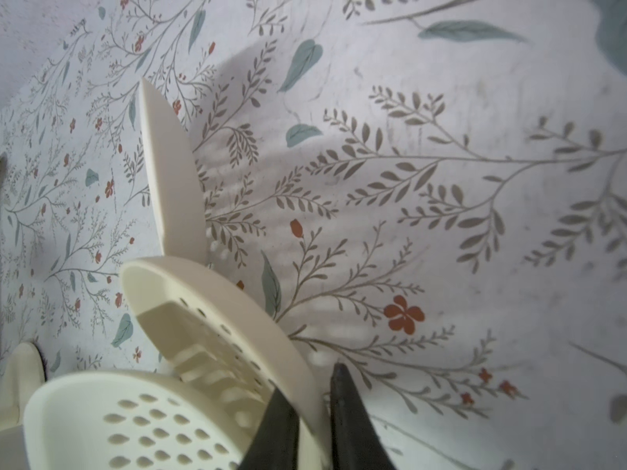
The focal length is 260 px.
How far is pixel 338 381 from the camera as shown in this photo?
0.273 feet

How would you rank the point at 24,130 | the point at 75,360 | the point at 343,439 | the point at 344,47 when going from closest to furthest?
the point at 343,439 → the point at 344,47 → the point at 75,360 → the point at 24,130

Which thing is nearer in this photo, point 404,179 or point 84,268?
point 404,179

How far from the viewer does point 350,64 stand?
0.132 metres

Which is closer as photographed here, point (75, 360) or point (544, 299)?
point (544, 299)

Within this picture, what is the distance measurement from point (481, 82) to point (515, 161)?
0.033 metres

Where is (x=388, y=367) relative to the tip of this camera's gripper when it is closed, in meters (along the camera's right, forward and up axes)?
(0.030, 0.014, -0.002)

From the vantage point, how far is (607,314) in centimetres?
8.0

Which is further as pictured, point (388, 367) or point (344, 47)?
point (344, 47)

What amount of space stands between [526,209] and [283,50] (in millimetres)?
148

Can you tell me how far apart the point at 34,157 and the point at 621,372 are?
60.3 cm

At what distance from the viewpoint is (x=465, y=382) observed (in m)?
0.096

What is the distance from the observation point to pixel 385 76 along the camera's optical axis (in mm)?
122

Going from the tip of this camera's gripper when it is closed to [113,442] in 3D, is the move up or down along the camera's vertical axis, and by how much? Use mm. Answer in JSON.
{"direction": "down", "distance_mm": 37}

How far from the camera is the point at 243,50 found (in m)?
0.175

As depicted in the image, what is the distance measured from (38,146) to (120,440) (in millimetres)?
455

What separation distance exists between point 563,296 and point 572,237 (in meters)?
0.018

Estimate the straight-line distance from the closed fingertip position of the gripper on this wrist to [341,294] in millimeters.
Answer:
38

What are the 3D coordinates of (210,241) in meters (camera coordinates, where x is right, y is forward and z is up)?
(-0.066, 0.170, -0.004)

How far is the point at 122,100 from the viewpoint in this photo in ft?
0.848

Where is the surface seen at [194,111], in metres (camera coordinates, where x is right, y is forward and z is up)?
(-0.089, 0.195, 0.086)

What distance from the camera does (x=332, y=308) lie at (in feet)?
0.409

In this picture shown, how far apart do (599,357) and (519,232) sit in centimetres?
4.0

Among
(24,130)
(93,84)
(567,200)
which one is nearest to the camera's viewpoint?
(567,200)

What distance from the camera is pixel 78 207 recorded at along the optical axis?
0.284m

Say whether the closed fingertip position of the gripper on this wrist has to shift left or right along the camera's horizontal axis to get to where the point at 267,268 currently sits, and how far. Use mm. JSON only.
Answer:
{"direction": "left", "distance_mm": 26}

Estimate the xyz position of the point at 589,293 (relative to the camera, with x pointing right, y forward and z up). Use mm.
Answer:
(87, 82, -17)
